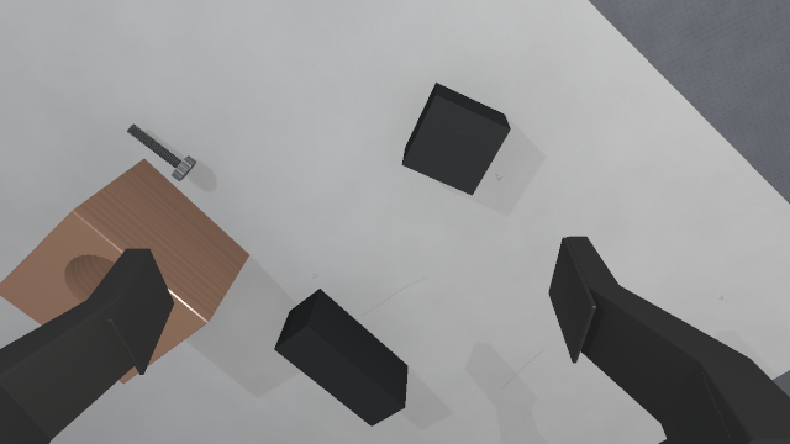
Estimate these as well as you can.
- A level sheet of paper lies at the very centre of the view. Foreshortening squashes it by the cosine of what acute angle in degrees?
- approx. 29°
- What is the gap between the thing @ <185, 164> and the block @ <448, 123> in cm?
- approx. 9.6 cm
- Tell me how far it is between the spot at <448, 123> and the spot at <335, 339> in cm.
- approx. 12.2 cm
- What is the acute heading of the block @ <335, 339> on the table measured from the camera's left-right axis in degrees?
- approx. 48°
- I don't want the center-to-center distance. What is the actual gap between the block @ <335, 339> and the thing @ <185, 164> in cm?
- approx. 8.7 cm
